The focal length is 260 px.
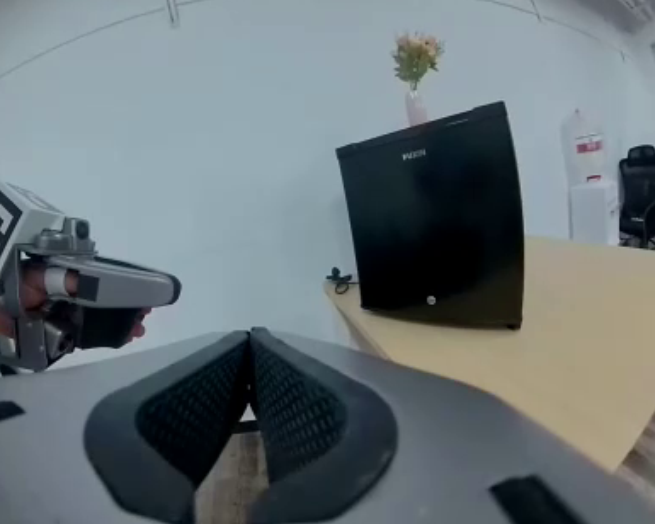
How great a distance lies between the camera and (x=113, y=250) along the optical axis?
83.7 cm

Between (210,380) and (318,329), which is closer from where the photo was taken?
(210,380)

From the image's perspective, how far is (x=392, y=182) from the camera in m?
0.61

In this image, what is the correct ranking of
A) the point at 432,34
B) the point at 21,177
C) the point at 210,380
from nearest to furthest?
the point at 210,380 → the point at 21,177 → the point at 432,34

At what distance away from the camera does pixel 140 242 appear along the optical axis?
86.8 centimetres

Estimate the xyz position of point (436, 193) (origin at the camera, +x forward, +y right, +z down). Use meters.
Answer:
(0.561, 0.245, -0.142)

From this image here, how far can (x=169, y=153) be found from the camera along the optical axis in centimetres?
83.0

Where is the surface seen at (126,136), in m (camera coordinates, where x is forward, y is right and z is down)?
(0.752, -0.812, -0.498)

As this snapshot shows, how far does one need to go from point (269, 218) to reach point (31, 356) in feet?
3.06

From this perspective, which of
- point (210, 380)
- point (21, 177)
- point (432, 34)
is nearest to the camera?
point (210, 380)

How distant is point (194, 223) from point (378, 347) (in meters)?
0.79

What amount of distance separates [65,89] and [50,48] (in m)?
0.30

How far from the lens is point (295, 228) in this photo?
105.1 cm

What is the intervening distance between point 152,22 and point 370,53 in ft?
3.44

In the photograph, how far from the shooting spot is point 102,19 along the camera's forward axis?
539 mm

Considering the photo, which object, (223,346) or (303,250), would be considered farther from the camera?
(303,250)

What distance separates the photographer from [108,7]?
0.53 metres

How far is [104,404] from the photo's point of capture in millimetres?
46

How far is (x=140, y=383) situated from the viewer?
0.06 m

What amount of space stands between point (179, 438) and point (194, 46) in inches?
50.55

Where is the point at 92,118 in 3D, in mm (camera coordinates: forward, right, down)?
(674, -983, -589)

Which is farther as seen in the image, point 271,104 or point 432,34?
point 432,34

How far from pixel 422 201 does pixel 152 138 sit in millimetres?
1007
